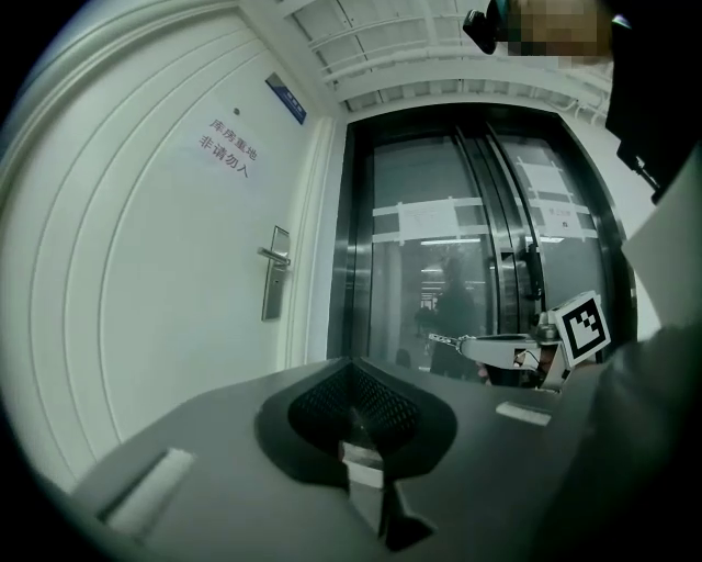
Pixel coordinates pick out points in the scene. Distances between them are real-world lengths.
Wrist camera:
pixel [381, 400]–pixel [351, 182] distance:
1.112 m.
Euclidean distance pixel [462, 180] to pixel [428, 316]:
0.842 m.
pixel [381, 400] camera range:
0.074 m.
additional distance pixel [428, 316] beyond pixel [265, 262]:
0.257 m.
farther object (pixel [351, 182] | pixel [221, 335]):
Pixel [351, 182].
pixel [462, 180] z distance from camera:
0.816 m.
d(pixel [265, 262], pixel [221, 335]):
0.263 m.
measured depth of pixel [278, 248]:
0.560 m.
